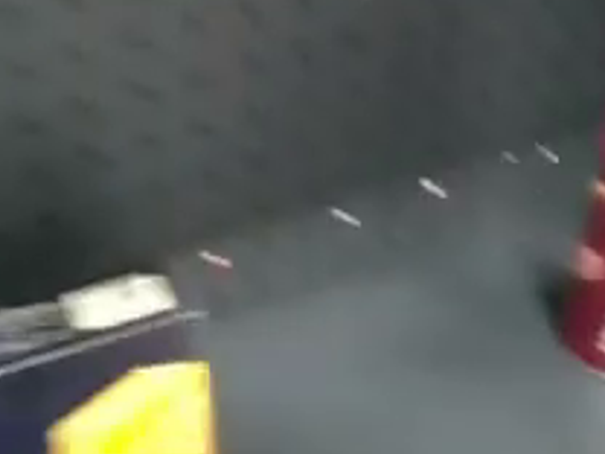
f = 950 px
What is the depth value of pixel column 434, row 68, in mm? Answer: 512 mm
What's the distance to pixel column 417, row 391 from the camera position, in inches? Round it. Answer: 18 in
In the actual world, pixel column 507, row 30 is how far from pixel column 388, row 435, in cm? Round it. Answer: 23 cm
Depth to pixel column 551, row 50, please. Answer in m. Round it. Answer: 0.54 m
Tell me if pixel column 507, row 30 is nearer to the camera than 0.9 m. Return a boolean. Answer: true
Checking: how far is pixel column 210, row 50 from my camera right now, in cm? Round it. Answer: 45 cm
